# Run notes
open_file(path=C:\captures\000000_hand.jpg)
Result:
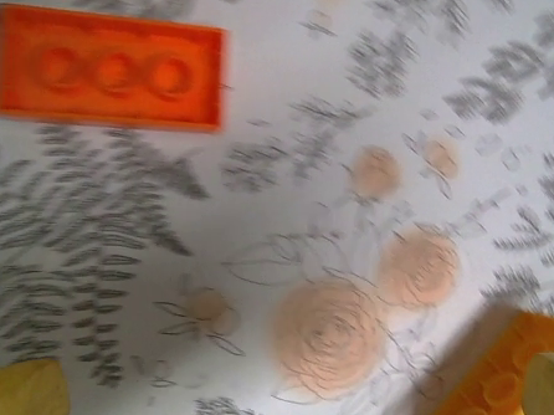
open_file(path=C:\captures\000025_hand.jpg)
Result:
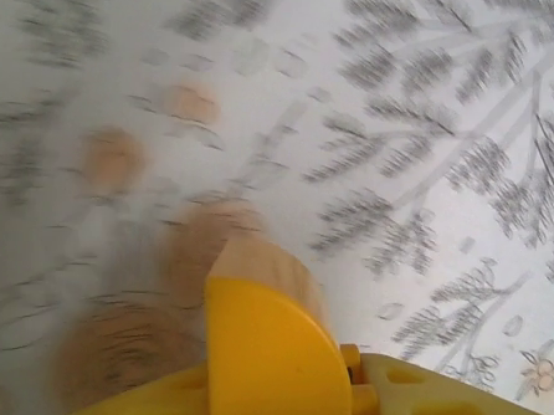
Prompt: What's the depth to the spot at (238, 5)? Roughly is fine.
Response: 136 millimetres.

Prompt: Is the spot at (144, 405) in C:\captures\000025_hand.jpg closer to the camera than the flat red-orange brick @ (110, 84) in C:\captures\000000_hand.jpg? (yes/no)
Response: Yes.

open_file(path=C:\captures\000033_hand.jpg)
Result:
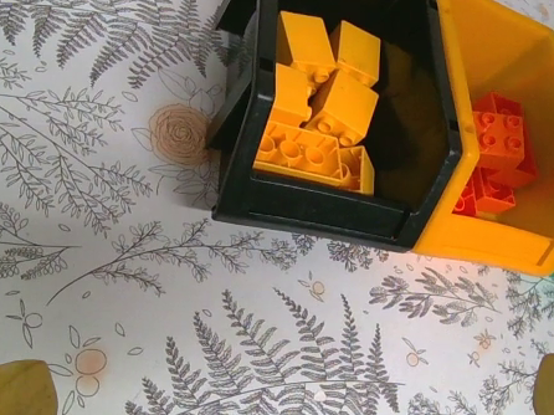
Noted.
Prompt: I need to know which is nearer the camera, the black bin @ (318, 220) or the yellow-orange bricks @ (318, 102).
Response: The black bin.

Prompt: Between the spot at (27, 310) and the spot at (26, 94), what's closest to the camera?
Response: The spot at (27, 310).

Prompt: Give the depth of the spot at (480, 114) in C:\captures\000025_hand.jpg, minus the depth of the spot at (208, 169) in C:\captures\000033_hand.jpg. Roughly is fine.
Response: -137 millimetres.

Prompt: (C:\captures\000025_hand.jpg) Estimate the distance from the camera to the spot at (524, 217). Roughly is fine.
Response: 139 millimetres.

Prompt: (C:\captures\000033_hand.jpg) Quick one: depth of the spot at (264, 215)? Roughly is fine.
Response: 242 millimetres.

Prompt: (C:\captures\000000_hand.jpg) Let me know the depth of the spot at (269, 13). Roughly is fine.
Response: 166 millimetres.

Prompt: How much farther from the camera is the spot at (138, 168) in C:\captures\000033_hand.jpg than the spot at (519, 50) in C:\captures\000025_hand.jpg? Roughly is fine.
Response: 118 millimetres.

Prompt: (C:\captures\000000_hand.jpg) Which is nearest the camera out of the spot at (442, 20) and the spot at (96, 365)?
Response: The spot at (96, 365).

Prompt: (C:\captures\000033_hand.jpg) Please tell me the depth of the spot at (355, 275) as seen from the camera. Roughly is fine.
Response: 293 millimetres.

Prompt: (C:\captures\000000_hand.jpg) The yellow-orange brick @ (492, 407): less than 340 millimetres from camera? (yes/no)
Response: Yes.

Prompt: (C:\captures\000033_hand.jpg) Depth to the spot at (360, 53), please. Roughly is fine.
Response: 316 millimetres.

